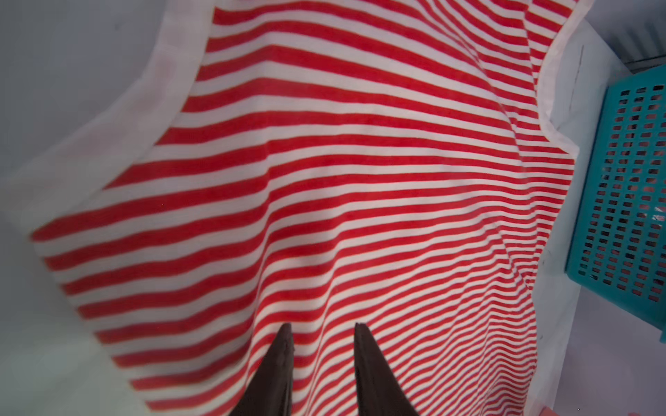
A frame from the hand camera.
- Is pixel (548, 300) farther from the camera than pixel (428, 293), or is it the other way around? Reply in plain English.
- Between pixel (548, 300) and pixel (428, 293), the one lying at greater depth is pixel (548, 300).
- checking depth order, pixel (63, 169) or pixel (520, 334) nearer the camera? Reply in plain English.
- Comparing how far pixel (63, 169) and pixel (520, 334) are from the camera, the nearer is pixel (63, 169).
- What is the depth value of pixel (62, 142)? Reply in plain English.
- The range from the camera to pixel (62, 142) is 7.0 cm.
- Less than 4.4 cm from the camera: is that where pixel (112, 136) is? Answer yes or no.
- No
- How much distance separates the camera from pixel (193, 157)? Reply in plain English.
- Judging by eye, pixel (193, 157) is 8.3 cm from the camera.
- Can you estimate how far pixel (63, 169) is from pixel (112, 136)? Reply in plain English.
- The real-world distance between pixel (112, 136) and pixel (63, 169) is approximately 1.6 cm.
